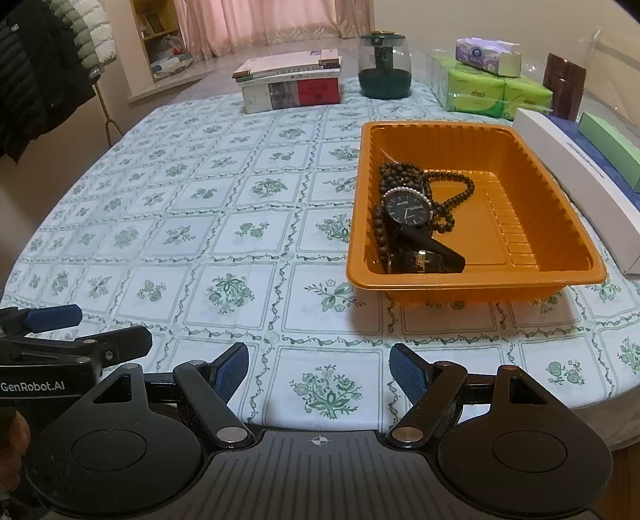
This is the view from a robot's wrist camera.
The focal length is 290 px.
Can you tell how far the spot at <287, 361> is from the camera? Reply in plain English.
From where the picture was taken, the spot at <287, 361> is about 22.3 cm away.

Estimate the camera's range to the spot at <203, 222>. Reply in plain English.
Measured from the camera, the spot at <203, 222> is 34.6 cm away.

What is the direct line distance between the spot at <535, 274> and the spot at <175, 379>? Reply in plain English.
Straight-line distance, the spot at <535, 274> to the spot at <175, 379>: 21.7 cm.

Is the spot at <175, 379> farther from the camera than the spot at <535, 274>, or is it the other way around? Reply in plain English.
Between the spot at <175, 379> and the spot at <535, 274>, the more distant from the lens is the spot at <535, 274>.

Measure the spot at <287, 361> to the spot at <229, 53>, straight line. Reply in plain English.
The straight-line distance between the spot at <287, 361> and the spot at <229, 53> is 227.3 cm.

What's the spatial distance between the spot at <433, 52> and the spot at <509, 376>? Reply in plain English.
Taking depth into account, the spot at <433, 52> and the spot at <509, 376> are 151.0 cm apart.

